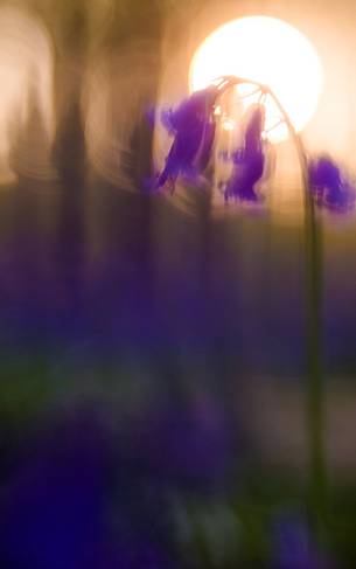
Prompt: Roughly how long would you say the drooping flower head at [189, 137] is?
Response: approx. 2.2 cm

Prompt: I want to know how far the curved flower stem at [311, 332] is from the purple bell-shaped flower at [330, 186].
Response: approx. 3.0 cm

Prompt: Not the length, the width: how wide is the drooping flower head at [189, 137]?
Response: approx. 1.0 cm

